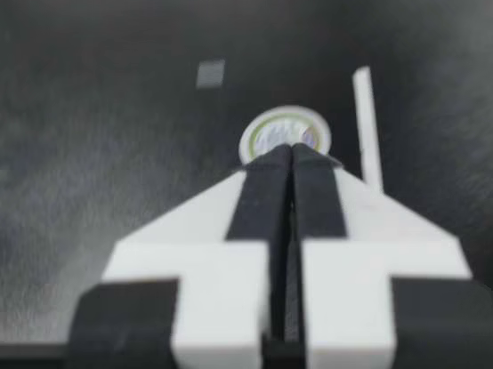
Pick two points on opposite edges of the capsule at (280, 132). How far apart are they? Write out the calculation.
True span ≈ 5.6 cm
Opposite edges: (241, 137), (329, 127)
Apparent span = √((329 - 241)² + (137 - 127)²) = 89 px
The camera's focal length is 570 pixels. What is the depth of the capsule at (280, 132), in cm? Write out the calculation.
Depth = focal length × true span / apparent span = 570 × 5.6 / 89 = 35.9 cm
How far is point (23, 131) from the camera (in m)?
0.397
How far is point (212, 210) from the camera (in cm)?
8.2
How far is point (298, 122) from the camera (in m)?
0.367
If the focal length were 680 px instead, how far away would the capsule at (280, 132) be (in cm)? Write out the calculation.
Depth = focal length × true span / apparent span = 680 × 5.6 / 89 = 42.8 cm
